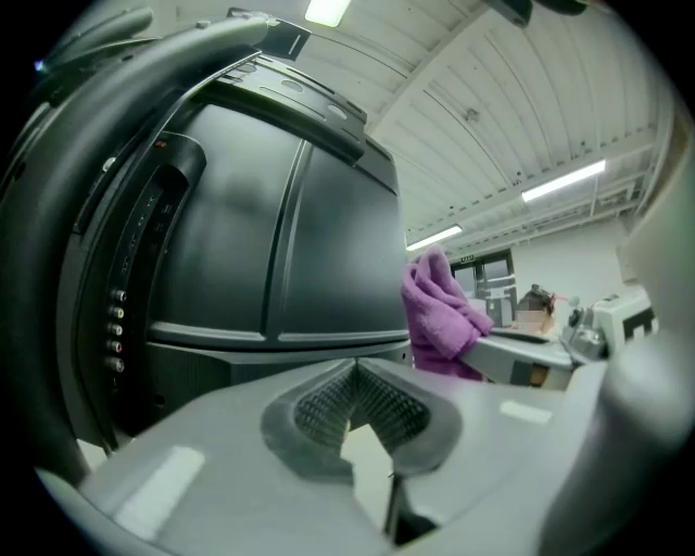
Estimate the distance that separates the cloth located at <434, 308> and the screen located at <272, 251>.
It comes to 17.4 cm.
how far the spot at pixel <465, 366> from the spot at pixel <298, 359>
15.4 cm
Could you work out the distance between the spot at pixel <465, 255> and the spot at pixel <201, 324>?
Approximately 499.6 cm.
